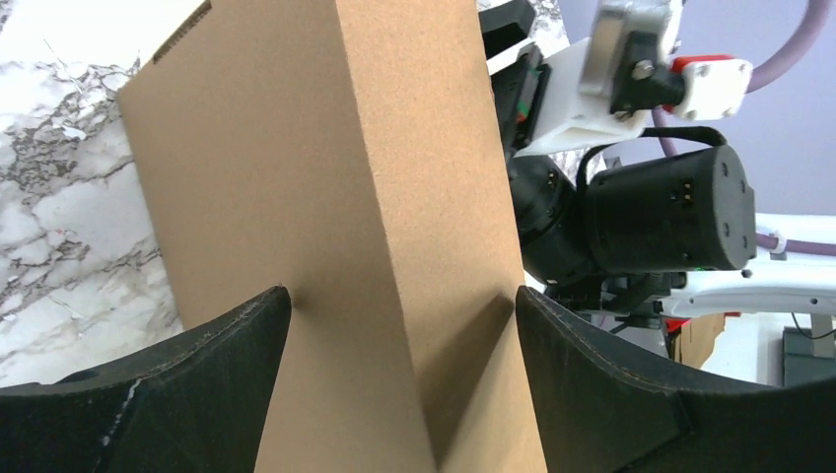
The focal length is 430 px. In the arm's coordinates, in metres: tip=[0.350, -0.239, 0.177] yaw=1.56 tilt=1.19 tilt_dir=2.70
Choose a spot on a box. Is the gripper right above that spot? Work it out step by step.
Box: pixel (309, 105)
Where the gripper would land: (401, 295)
Gap right in the image ≈ -0.045 m
Gap up in the image ≈ 0.053 m
Image right, in the arm's axes = (cos(yaw), sin(yaw)) = (cos(1.56), sin(1.56)) = (0.011, 1.000)
Image up, in the arm's axes = (-sin(yaw), cos(yaw)) = (-1.000, 0.011)
Move = gap right × image right + gap up × image up = -0.045 × (0.011, 1.000) + 0.053 × (-1.000, 0.011) = (-0.053, -0.044) m
New position = tip + move = (0.350, -0.239) + (-0.053, -0.044) = (0.297, -0.283) m
Distance to move = √((-0.053)² + (-0.044)²) = 0.069 m
Lined up (within 0.02 m)? 0.069 ≥ 0.02, so no
